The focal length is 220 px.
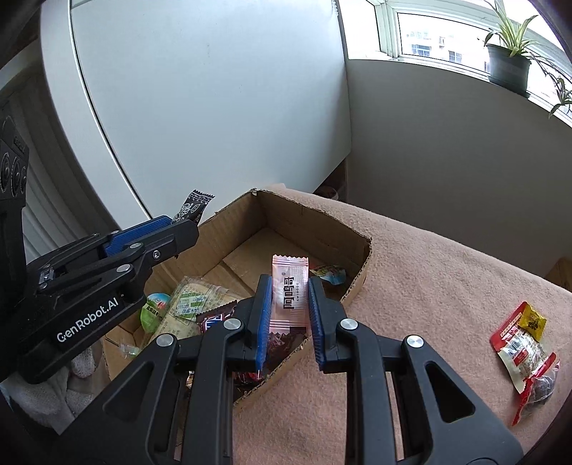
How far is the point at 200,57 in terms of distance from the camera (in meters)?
0.208

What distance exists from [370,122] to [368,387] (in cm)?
68.6

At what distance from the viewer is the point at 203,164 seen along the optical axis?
0.924 feet

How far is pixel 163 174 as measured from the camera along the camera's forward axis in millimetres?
236

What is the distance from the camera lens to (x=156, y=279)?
0.692 feet

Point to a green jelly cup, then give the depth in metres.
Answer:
(156, 309), 0.197 metres

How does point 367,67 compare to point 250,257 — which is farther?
point 367,67

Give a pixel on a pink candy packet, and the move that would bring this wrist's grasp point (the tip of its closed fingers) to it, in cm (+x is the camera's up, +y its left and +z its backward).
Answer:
(289,286), offset (0.3, 0.0, 1.0)

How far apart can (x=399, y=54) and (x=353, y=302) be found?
1.345 meters

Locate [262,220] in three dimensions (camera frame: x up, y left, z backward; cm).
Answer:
(0.8, 3.3, -28.9)

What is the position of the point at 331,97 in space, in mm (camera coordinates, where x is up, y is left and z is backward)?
(331, -114, -494)

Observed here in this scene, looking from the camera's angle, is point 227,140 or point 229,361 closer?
point 229,361

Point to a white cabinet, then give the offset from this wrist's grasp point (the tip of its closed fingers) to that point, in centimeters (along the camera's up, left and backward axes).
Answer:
(197, 107), offset (19.0, 11.8, -11.1)

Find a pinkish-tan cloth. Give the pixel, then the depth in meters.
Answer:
(429,286), 0.193 meters

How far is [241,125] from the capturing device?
312 millimetres

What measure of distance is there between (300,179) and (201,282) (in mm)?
360

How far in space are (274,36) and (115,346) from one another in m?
0.505

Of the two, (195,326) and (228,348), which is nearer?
(228,348)

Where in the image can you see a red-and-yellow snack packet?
(522, 343)

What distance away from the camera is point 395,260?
22.6cm

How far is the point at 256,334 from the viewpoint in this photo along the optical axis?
0.070 meters

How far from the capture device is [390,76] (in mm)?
448
